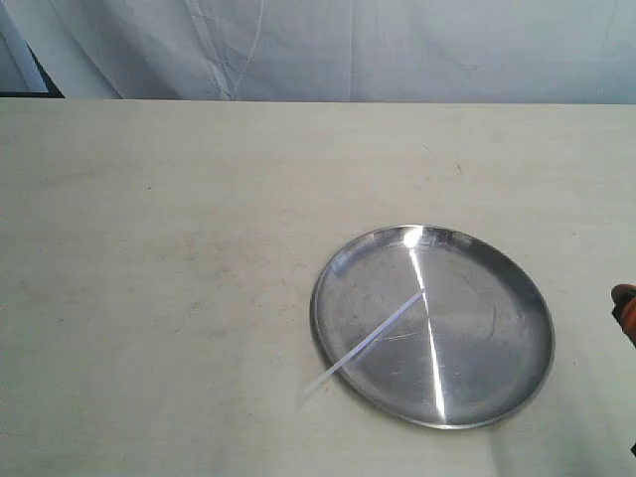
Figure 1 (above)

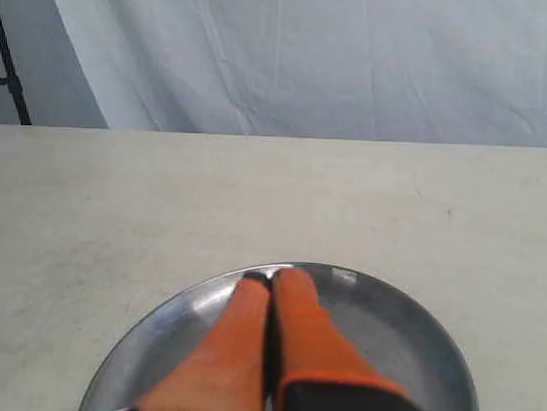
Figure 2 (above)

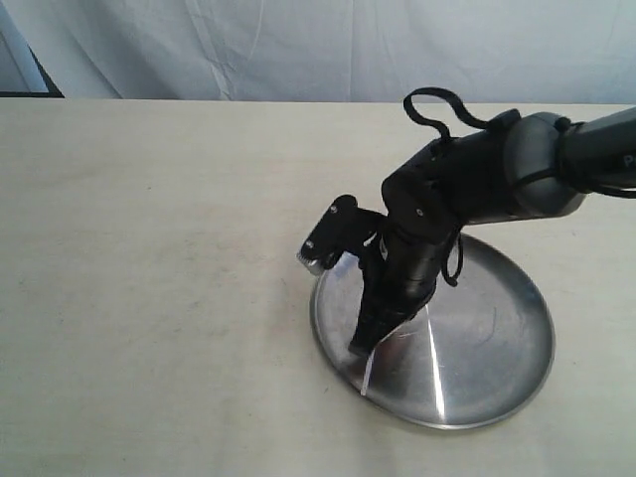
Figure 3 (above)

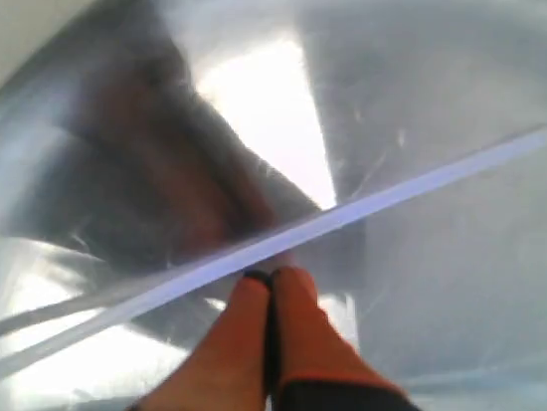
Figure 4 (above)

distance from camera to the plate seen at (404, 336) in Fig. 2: 14.7 inches
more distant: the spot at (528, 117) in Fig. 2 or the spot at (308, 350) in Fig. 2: the spot at (528, 117) in Fig. 2
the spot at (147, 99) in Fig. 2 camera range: 41.8 inches
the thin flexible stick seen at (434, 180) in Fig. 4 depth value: 5.5 inches
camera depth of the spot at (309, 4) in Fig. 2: 30.7 inches
